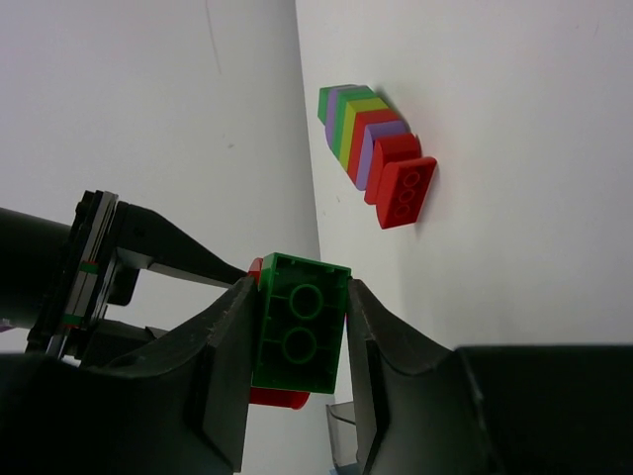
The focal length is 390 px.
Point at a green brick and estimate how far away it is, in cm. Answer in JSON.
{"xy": [302, 291], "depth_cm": 13.9}
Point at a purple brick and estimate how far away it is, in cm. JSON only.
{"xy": [374, 131], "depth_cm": 30.1}
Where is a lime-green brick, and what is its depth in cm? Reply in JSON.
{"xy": [366, 104], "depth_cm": 32.6}
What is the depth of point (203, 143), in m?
0.691
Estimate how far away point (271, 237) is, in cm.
73.9
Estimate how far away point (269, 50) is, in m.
0.695
